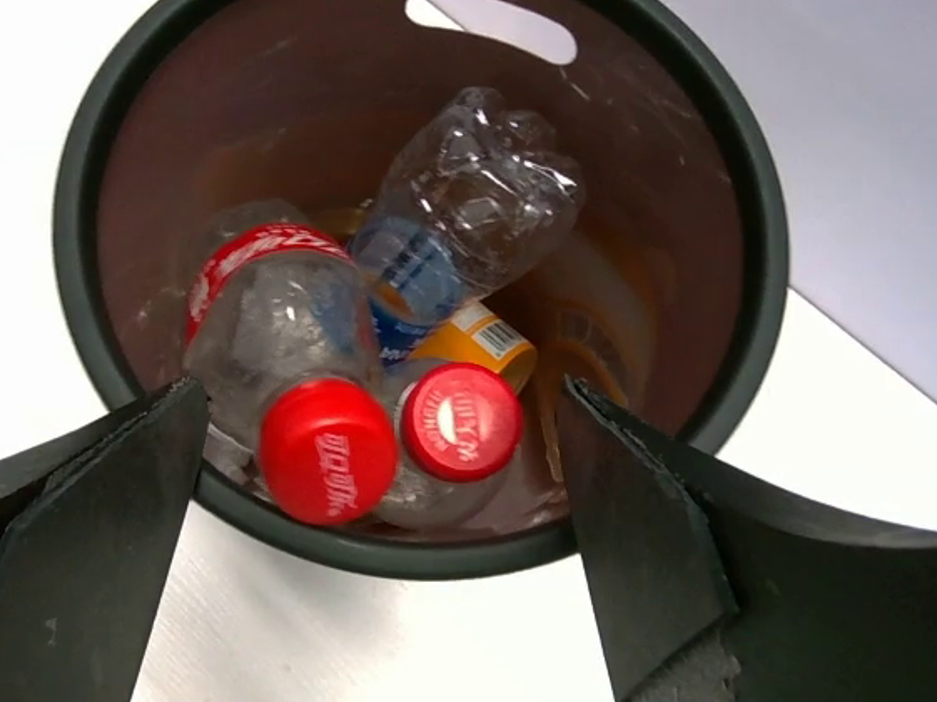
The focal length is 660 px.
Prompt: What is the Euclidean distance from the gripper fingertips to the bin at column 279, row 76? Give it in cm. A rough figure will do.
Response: 12 cm

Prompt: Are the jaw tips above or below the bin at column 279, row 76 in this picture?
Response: below

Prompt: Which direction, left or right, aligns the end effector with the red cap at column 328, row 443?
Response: left

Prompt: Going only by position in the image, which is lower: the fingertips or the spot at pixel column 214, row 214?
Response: the fingertips

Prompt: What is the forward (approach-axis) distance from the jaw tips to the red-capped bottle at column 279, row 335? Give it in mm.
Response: 16 mm

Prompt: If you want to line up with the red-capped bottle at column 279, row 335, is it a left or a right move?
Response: left

